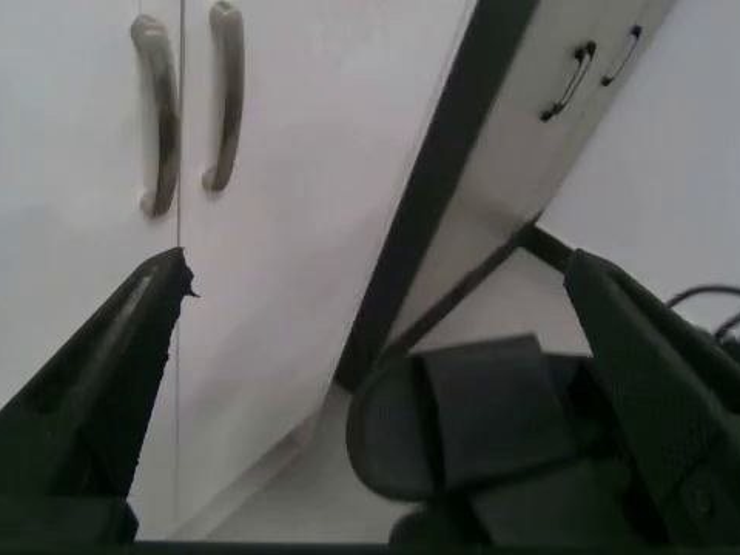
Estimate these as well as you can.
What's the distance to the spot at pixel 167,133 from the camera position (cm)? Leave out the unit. 27.2
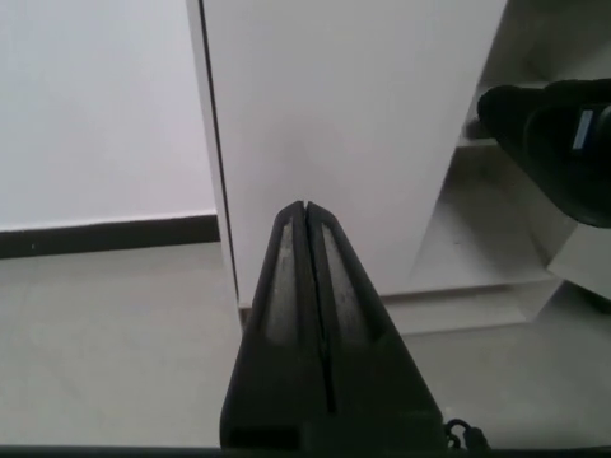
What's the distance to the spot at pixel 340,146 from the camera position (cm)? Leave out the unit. 45.6
